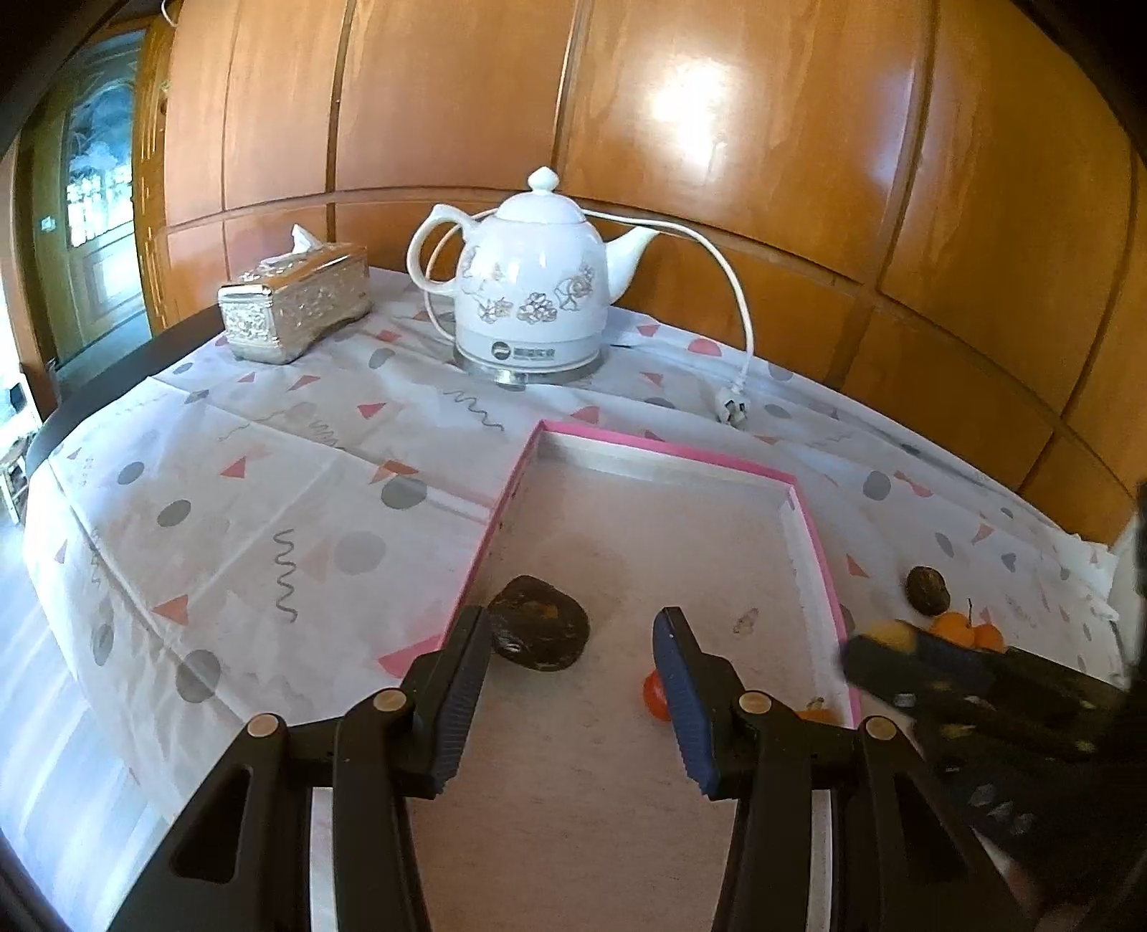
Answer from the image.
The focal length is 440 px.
If you slide a card upward over the picture from the bottom, which of the small red tomato at (651,700) or the white kettle disappears sooner?
[A] the small red tomato
[B] the white kettle
[A] the small red tomato

A graduated filter darkens the photo progressively toward its top edge. Which of the white kettle or the small red tomato at (651,700) gets darkened more?
[A] the white kettle
[B] the small red tomato
[A] the white kettle

To stretch a string straight from the camera to one object, which needs the shorter string, the white kettle or the dark brown wrinkled fruit at (539,626)?
[A] the white kettle
[B] the dark brown wrinkled fruit
[B] the dark brown wrinkled fruit

